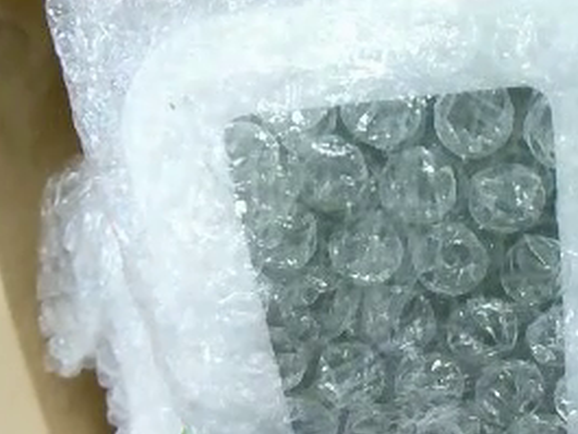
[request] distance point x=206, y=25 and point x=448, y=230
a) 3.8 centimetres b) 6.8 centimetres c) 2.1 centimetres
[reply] a
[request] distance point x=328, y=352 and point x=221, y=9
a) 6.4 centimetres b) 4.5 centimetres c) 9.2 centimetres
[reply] b
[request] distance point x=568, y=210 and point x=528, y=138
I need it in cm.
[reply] 1.0 centimetres
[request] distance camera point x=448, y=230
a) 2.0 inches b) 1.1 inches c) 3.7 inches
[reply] c
